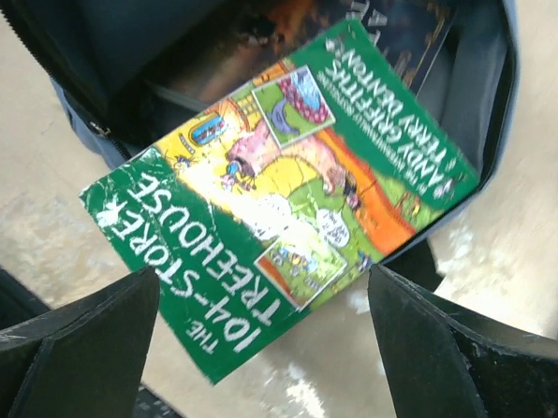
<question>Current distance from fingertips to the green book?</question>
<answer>~6.9 centimetres.</answer>
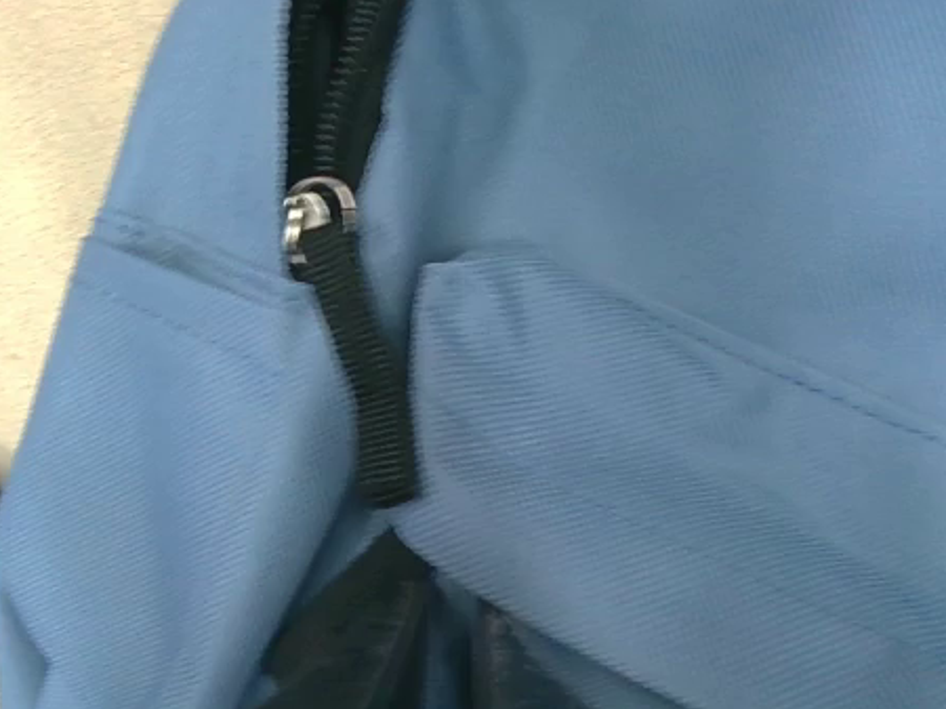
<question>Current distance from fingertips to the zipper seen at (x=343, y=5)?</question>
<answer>~10.1 centimetres.</answer>
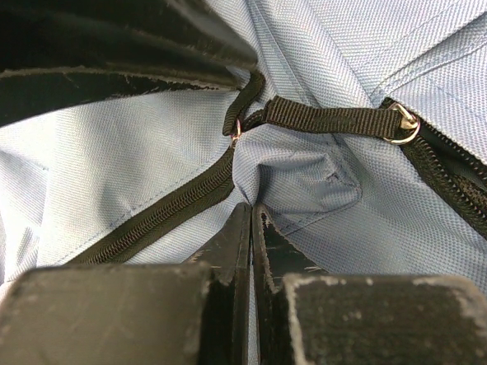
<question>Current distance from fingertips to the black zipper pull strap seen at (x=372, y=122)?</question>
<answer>~6.7 centimetres.</answer>
